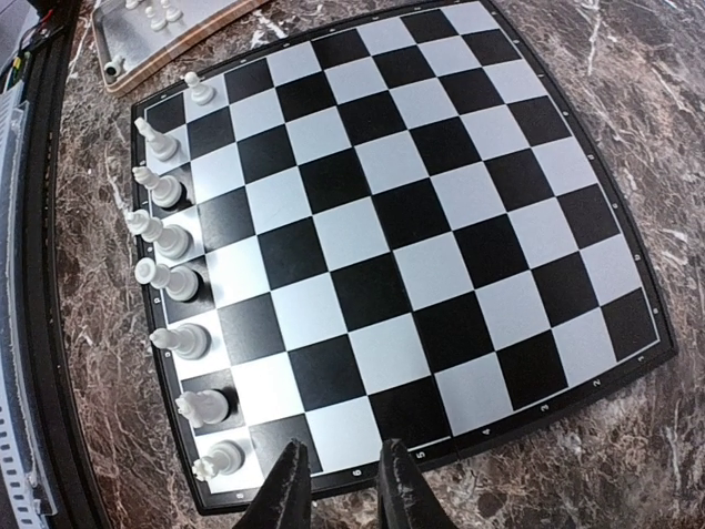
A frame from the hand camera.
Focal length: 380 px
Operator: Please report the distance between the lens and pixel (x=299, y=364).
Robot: 17.9 cm
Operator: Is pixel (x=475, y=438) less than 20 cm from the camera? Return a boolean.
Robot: True
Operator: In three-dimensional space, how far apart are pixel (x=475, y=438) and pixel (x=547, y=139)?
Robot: 16.7 cm
